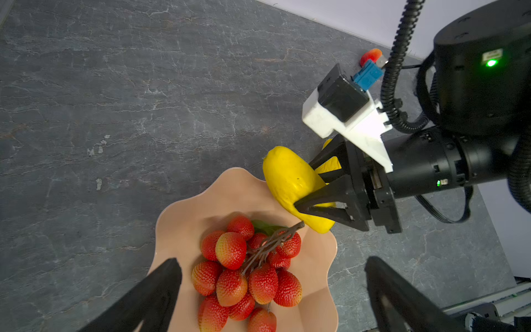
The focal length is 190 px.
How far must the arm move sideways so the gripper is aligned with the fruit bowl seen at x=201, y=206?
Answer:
8.9 cm to the left to line up with the fruit bowl seen at x=201, y=206.
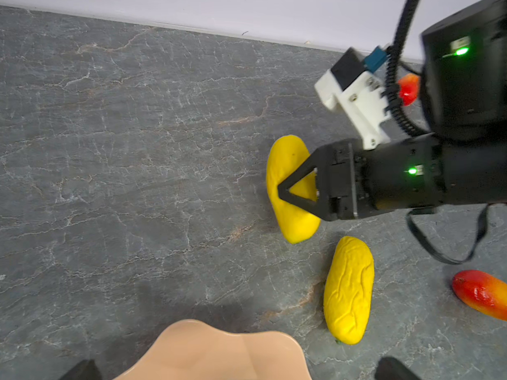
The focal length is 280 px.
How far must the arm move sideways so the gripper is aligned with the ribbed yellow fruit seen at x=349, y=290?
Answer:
13.3 cm to the right to line up with the ribbed yellow fruit seen at x=349, y=290.
